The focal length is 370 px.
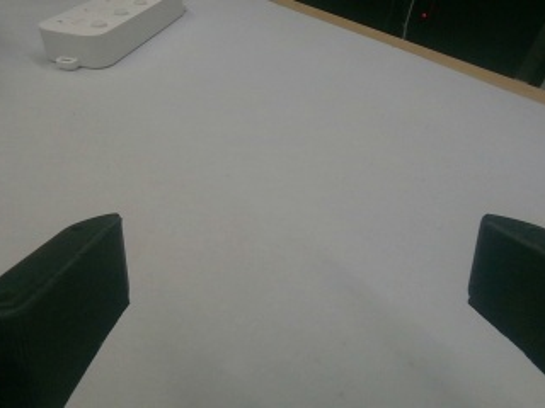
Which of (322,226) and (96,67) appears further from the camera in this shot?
(96,67)

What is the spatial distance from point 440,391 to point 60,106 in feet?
1.04

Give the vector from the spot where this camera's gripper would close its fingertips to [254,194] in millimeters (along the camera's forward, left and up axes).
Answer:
(120, 15, 12)

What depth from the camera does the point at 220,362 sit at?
6.00 inches

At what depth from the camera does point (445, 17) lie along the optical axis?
4.296 ft

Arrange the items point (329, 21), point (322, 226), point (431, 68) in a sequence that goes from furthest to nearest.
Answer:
1. point (329, 21)
2. point (431, 68)
3. point (322, 226)

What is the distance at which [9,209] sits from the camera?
0.20 m

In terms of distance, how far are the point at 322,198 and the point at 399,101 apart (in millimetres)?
174

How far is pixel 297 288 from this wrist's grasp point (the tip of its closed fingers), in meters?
0.08

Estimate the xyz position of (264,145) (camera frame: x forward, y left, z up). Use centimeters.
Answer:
(27.5, 0.6, 4.4)

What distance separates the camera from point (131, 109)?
29.5cm

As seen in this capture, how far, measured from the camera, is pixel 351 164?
0.27 m

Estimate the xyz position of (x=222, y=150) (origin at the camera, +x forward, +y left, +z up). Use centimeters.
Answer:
(26.6, 3.6, 3.9)

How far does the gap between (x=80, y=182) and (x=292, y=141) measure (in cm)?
15.0

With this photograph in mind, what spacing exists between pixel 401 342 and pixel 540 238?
104mm

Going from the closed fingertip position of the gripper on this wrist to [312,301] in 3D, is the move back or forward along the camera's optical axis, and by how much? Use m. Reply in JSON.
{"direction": "forward", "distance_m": 0.067}

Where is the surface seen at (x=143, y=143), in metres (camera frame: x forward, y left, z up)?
(0.262, 0.093, 0.044)

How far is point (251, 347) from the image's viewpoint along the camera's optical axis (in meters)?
0.16

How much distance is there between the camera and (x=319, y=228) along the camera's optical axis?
0.712 ft

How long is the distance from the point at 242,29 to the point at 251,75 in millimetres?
137

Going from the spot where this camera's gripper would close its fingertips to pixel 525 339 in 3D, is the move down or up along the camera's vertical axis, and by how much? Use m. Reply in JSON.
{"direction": "down", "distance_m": 0.022}

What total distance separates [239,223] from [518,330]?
0.15 meters

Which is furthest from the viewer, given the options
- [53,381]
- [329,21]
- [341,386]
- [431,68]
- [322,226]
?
[329,21]

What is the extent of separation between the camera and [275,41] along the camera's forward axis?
44.5cm

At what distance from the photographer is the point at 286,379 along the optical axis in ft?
0.49

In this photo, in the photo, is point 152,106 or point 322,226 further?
point 152,106
